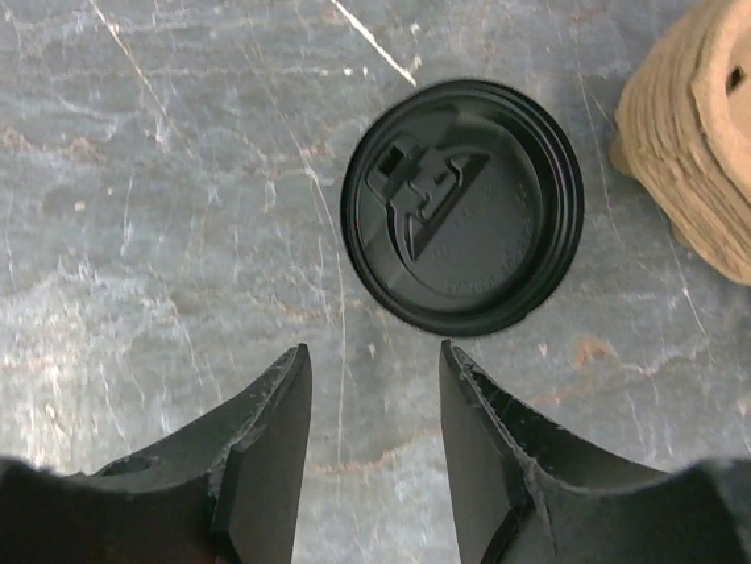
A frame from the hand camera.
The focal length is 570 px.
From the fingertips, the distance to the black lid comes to 92 millimeters.
